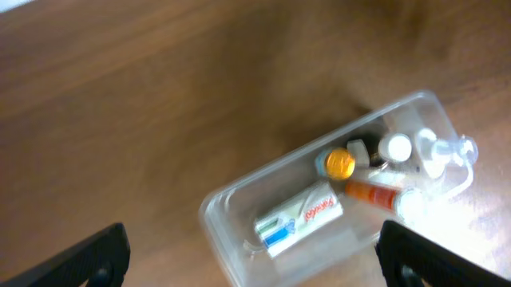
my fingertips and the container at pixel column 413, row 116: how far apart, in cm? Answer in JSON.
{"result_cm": 34.7}
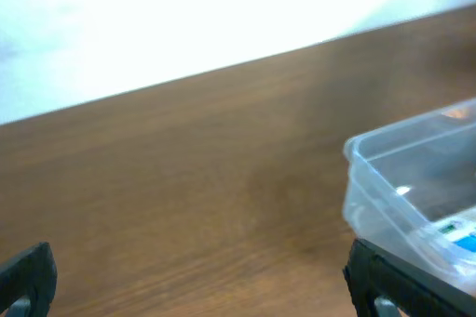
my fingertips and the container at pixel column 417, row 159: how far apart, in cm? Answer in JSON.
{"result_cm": 31.6}
